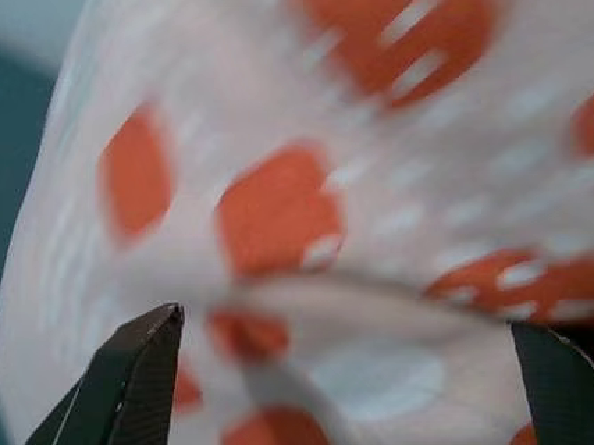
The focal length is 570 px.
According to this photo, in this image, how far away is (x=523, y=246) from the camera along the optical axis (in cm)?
8.3

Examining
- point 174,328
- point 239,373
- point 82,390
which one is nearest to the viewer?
point 82,390

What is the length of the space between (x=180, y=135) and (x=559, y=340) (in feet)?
0.26

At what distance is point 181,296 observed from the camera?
0.13 m

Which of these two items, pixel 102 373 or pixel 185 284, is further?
pixel 185 284

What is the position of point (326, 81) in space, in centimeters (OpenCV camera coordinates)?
(0.4, -2.1, 8.6)

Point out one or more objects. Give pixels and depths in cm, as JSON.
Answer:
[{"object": "pillow", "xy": [415, 200], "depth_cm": 8.7}]

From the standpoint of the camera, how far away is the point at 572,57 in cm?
6.8

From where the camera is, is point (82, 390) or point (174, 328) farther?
point (174, 328)

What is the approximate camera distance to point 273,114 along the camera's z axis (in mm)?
97

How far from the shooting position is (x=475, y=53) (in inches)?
2.81

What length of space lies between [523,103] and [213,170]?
5.9 cm

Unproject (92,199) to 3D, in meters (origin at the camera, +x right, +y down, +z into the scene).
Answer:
(-0.049, -0.005, 0.137)

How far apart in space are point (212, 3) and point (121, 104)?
39mm

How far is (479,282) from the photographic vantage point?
0.09 m

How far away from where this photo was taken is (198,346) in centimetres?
13.2

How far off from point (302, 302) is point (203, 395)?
0.158ft

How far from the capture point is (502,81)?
2.81 inches
